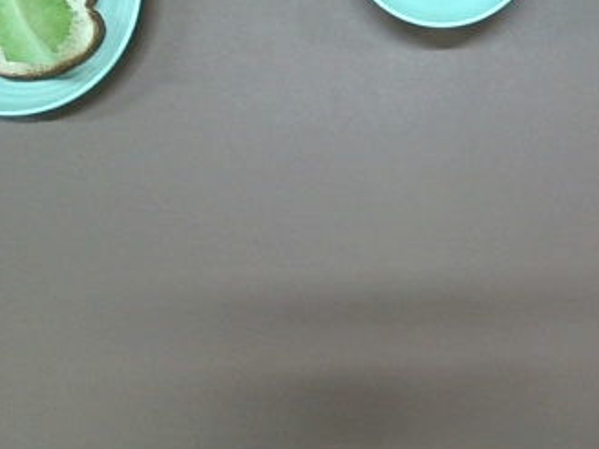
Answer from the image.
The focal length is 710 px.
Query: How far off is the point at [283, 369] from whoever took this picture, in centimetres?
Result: 56.8 centimetres
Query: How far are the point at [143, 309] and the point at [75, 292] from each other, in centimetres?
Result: 5.4 centimetres
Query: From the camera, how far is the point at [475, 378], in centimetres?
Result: 54.6 centimetres
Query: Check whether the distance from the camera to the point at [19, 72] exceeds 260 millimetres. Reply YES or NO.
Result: YES
